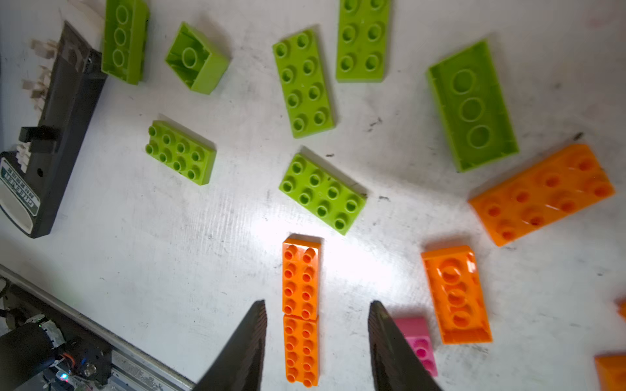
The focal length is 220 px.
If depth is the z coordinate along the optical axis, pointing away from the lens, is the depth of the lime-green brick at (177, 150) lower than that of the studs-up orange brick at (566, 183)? no
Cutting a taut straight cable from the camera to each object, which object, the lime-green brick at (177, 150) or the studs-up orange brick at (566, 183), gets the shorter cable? the studs-up orange brick
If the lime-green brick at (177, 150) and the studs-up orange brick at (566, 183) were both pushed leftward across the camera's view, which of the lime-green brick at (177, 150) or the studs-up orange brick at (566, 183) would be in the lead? the lime-green brick
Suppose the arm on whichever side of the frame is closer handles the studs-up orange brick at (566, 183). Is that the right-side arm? yes
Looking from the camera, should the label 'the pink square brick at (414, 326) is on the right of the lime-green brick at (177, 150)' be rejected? no
